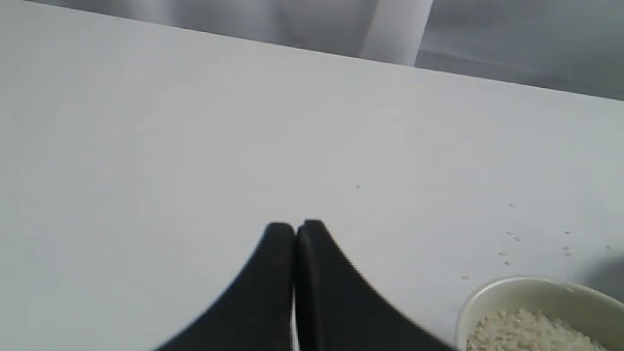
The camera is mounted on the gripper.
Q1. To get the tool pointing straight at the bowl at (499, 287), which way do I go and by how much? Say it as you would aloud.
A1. Twelve centimetres to the right / eleven centimetres down

